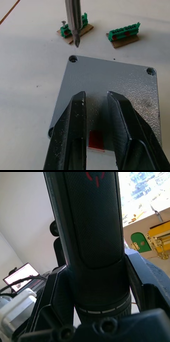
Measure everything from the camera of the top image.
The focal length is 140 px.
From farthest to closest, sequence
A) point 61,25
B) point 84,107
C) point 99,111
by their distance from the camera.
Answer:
point 61,25 > point 99,111 > point 84,107

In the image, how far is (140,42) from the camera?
215 millimetres

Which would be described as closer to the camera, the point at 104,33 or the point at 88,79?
the point at 88,79

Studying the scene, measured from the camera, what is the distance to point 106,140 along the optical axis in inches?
3.52

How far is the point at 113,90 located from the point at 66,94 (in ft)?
0.117

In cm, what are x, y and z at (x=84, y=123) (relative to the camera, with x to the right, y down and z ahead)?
(0.0, 1.8, 6.4)

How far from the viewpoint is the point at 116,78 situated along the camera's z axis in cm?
11.1

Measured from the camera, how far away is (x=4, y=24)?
0.226 metres

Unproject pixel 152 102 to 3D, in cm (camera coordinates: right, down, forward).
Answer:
(4.9, 1.3, 10.2)

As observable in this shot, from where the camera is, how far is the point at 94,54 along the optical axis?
203 millimetres

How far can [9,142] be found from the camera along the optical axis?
14.3cm

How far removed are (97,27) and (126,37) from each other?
5.0 centimetres

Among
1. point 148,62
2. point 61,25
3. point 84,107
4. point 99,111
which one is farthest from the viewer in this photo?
point 61,25

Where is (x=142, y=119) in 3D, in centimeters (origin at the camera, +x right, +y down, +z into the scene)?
(2.9, 1.8, 7.1)

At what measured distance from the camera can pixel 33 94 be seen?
0.169 meters

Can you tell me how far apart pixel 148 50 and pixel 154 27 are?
0.055 m

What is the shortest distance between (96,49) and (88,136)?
0.478ft

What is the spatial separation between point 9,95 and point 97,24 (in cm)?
17.4

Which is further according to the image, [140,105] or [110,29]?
[110,29]

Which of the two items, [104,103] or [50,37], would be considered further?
[50,37]

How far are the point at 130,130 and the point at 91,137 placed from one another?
3.5 centimetres

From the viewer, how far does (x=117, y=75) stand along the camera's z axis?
11.2 centimetres

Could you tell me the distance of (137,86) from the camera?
10.8 centimetres
